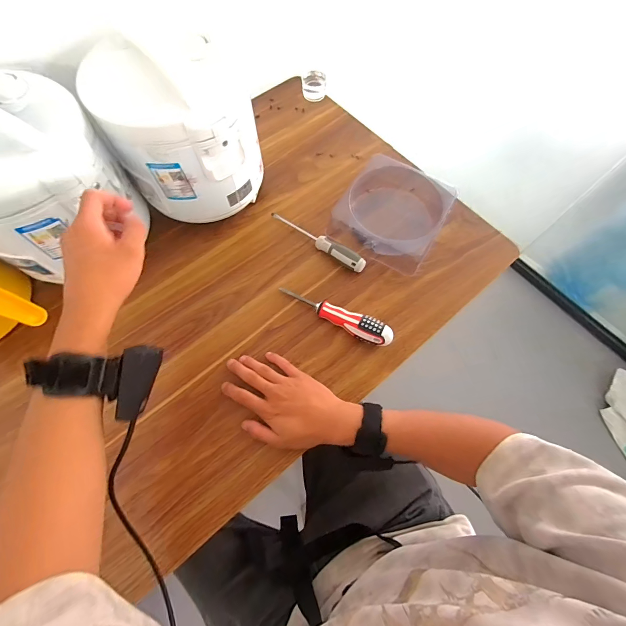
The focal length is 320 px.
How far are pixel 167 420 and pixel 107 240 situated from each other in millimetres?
261

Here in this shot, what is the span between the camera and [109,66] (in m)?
0.39

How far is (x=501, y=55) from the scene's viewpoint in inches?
43.67

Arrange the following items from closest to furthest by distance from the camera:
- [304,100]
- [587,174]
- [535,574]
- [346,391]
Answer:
1. [535,574]
2. [346,391]
3. [304,100]
4. [587,174]

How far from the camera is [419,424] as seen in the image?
0.38 meters

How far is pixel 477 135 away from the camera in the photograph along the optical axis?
4.396 feet

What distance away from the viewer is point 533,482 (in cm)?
30.7

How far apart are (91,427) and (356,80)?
1.63 m

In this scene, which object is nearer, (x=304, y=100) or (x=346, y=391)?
(x=346, y=391)

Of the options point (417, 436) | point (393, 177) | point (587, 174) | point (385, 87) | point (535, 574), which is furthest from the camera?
point (385, 87)

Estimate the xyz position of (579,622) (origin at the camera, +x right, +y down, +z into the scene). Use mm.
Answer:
(173, 202, 205)

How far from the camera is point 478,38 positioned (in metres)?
1.12

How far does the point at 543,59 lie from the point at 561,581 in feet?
4.60

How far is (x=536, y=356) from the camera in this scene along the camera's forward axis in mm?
1332

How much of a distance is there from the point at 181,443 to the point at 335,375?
0.23 m

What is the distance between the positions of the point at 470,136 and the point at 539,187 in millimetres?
367

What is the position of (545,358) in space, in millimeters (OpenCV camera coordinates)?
(961, 187, 1307)

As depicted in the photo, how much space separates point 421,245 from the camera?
1.681 ft

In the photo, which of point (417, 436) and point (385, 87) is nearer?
point (417, 436)

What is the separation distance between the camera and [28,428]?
0.25m

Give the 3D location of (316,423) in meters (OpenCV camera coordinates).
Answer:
(0.004, 0.138, 0.396)

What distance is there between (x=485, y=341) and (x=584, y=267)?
49.3cm

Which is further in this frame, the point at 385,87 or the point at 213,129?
the point at 385,87
